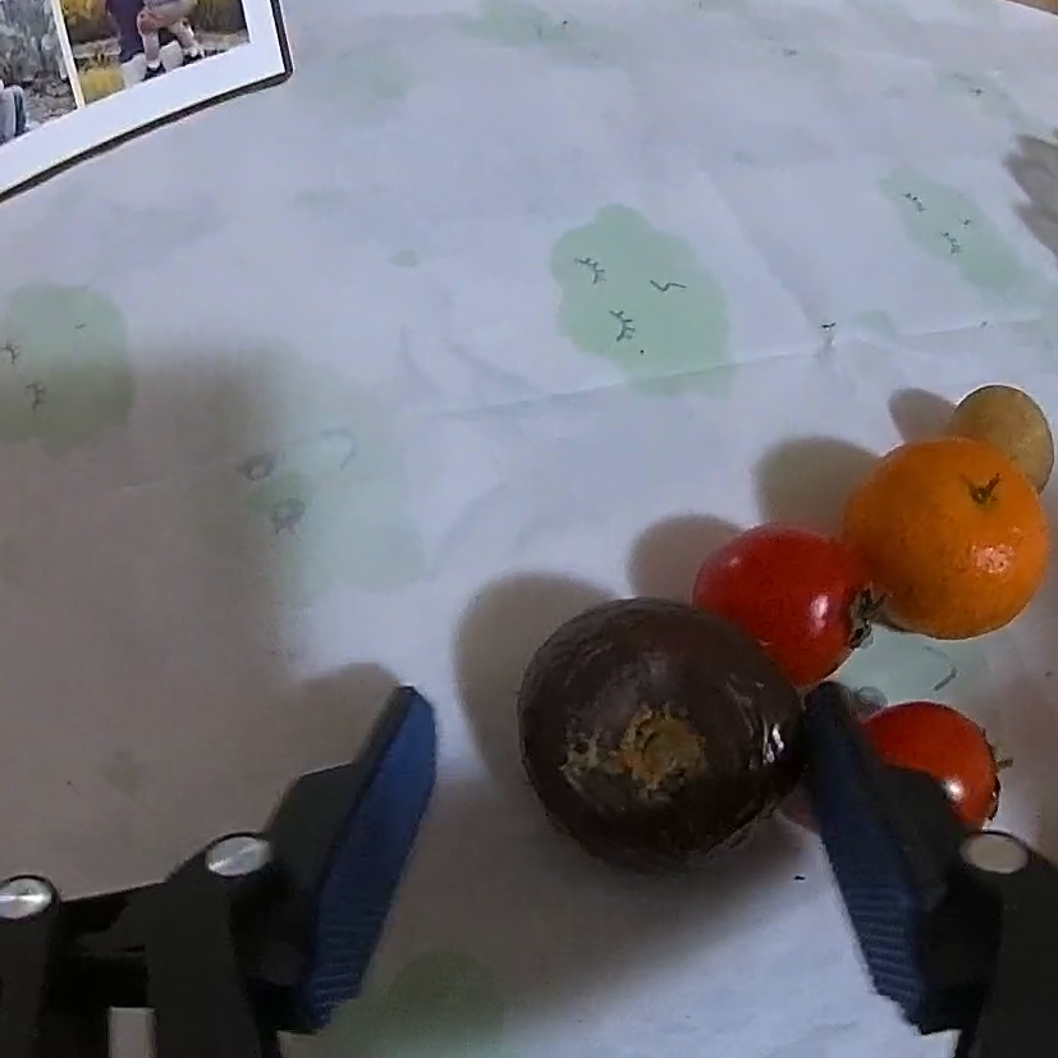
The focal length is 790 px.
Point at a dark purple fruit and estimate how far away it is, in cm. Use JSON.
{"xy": [656, 719], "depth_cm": 10.3}
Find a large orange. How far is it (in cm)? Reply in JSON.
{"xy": [947, 523], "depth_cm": 12.6}
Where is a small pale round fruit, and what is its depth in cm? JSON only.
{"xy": [997, 413], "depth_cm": 15.8}
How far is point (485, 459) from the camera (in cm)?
15.7
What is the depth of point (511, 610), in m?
0.139
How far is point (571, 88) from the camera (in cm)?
25.9
